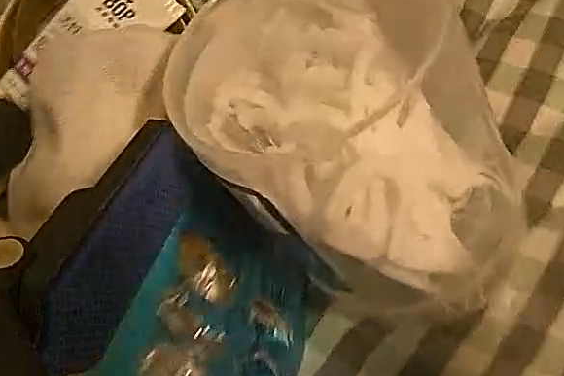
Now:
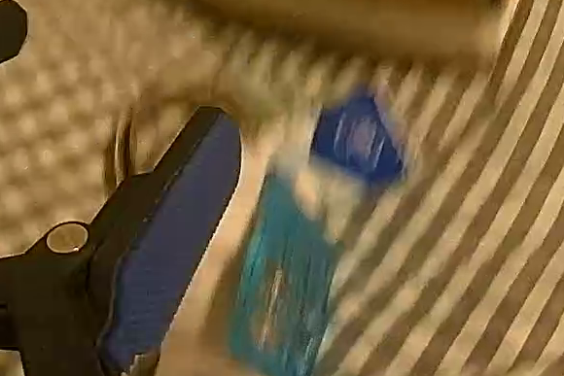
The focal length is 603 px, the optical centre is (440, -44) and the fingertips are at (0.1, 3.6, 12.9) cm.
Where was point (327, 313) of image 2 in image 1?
[312, 309]
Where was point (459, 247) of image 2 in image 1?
[531, 196]
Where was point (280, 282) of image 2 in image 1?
[212, 287]
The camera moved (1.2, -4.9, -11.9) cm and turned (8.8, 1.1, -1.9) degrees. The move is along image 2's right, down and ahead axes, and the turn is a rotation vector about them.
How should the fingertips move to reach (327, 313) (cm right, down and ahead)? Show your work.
In image 1: (312, 309)
Lens distortion: too large to triangulate
Depth: about 23.8 cm
Right of the camera: about -5.2 cm
Down from the camera: about 16.4 cm
From the fingertips = (right, down, depth) - fingertips = (-5.2, 16.4, 23.8) - (0.1, 3.6, 12.9) = (-5.3, 12.8, 10.9) cm
Would closing now pinch that exact spot? no
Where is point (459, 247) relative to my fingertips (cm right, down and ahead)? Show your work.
In image 1: (531, 196)
Lens distortion: too large to triangulate
Depth: about 27.0 cm
Right of the camera: about 0.9 cm
Down from the camera: about 14.2 cm
From the fingertips = (right, down, depth) - fingertips = (0.9, 14.2, 27.0) - (0.1, 3.6, 12.9) = (0.8, 10.6, 14.1) cm
Would closing now pinch that exact spot? no
